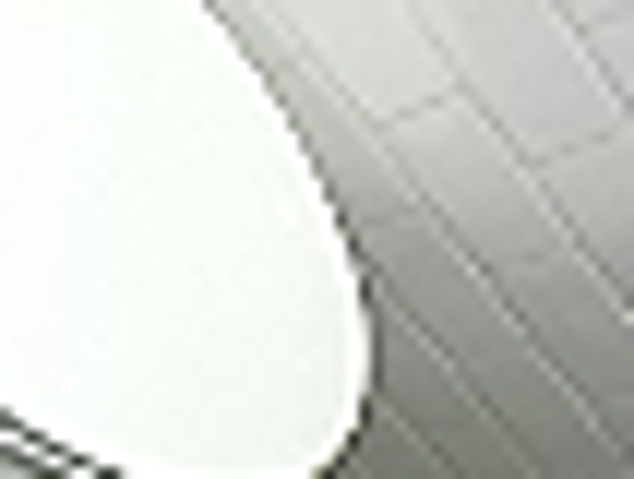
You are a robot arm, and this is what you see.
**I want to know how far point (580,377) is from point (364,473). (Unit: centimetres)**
Around 27.7 cm.

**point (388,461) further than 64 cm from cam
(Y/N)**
Y.

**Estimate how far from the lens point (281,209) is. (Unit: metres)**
Around 0.763 m.

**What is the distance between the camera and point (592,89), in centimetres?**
Around 78.1 cm.

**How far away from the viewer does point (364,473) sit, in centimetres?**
Around 114.6 cm.

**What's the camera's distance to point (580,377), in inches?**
Around 37.9 in.

